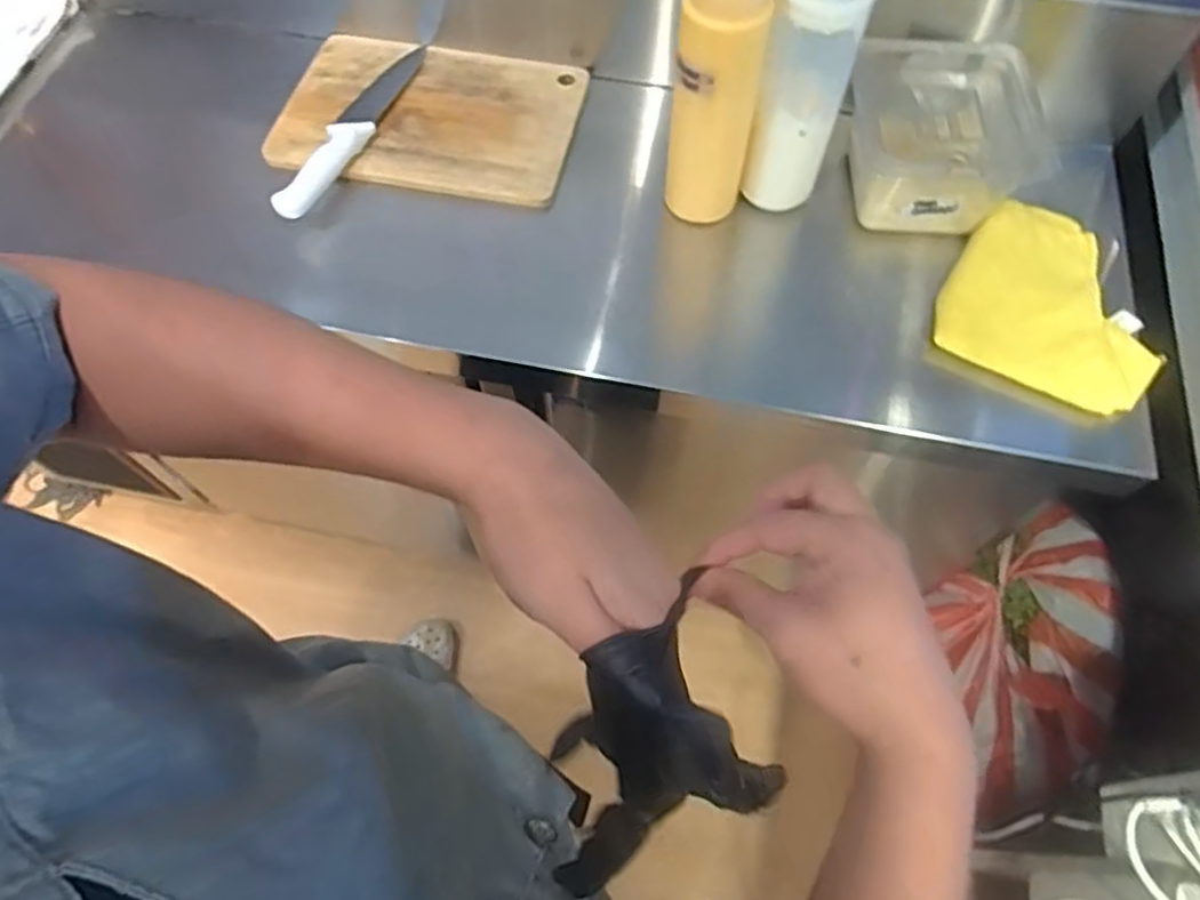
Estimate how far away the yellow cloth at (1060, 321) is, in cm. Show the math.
Opposite edges: (949, 272), (1163, 364)
Real size: about 20.7 cm
Apparent size = sqrt((1163 - 949)^2 + (364 - 272)^2) = 233 px
Focal length: about 750 px
Depth = focal length * real size / apparent size = 750 * 20.7 / 233 = 66.6 cm
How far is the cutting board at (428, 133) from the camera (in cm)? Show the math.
Opposite edges: (289, 96), (572, 140)
Real size: about 29.6 cm
Apparent size = sqrt((572 - 289)^2 + (140 - 96)^2) = 286 px
Depth = focal length * real size / apparent size = 750 * 29.6 / 286 = 77.6 cm
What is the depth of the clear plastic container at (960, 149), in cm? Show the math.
Opposite edges: (849, 141), (1047, 141)
Real size: about 18.6 cm
Apparent size = 1047 - 849 = 198 px
Depth = focal length * real size / apparent size = 750 * 18.6 / 198 = 70.5 cm
